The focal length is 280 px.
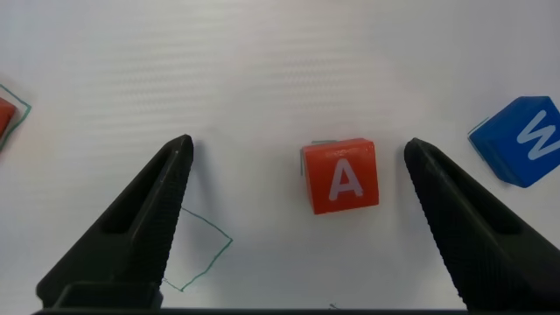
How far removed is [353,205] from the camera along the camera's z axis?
0.412 feet

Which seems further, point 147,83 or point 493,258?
point 147,83

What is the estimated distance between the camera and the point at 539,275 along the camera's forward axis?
0.063 meters

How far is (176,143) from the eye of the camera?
0.362 ft

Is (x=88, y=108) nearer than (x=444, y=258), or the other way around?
(x=444, y=258)

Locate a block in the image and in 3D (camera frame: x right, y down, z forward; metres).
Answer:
[343,175], at (0.030, 0.008, 0.122)

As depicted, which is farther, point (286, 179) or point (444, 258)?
point (286, 179)

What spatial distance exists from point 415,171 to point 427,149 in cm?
1.1

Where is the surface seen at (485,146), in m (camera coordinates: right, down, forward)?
(0.099, -0.005, 0.132)

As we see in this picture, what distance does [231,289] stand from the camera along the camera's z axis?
0.485ft

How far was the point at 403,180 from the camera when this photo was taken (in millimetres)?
140

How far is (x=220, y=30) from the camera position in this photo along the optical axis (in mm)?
125

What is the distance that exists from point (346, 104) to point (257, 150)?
0.154 ft

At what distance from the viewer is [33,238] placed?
0.457ft

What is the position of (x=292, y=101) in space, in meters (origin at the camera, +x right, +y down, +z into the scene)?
(0.008, -0.026, 0.131)

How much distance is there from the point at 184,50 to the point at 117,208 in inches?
3.03

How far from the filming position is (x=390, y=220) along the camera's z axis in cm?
14.4
